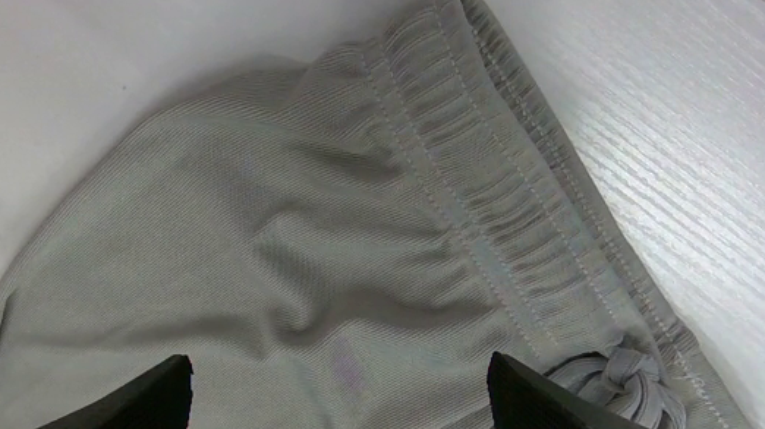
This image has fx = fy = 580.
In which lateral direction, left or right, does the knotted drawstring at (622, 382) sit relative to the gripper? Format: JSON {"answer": "right"}
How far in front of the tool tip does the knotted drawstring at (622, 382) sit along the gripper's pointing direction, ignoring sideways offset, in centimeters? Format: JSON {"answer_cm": 1.0}
